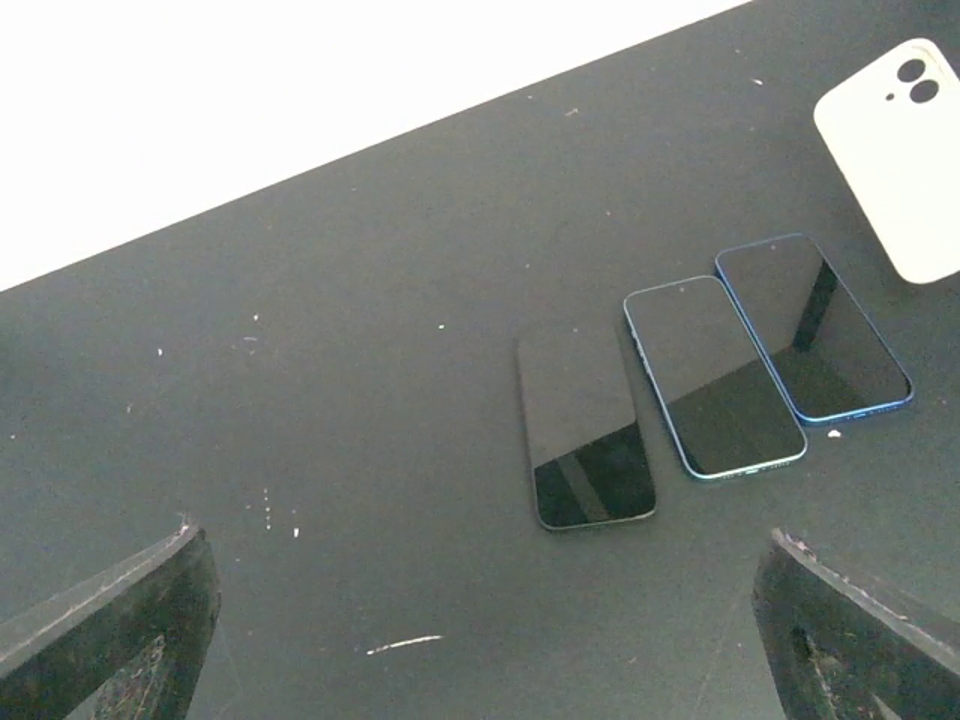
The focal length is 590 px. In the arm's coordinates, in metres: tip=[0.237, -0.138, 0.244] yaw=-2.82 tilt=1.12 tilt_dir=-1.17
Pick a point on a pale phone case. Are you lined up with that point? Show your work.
Pale phone case: at (891, 135)
Going straight down, the gripper lands: below the picture
Offset right in the picture ≈ 0.242 m
Offset up in the picture ≈ 0.325 m
Picture right, in the arm's axes = (cos(yaw), sin(yaw)) = (cos(-2.82), sin(-2.82)) = (-0.949, -0.316)
Picture up, in the arm's axes = (-sin(yaw), cos(yaw)) = (0.316, -0.949)
Move = offset right × picture right + offset up × picture up = 0.242 × (-0.949, -0.316) + 0.325 × (0.316, -0.949) = (-0.127, -0.385) m
Goal = tip + move = (0.237, -0.138) + (-0.127, -0.385) = (0.110, -0.523) m
Distance to move = √((-0.127)² + (-0.385)²) = 0.405 m
Lined up (within 0.02 m)? 0.405 ≥ 0.02, so no
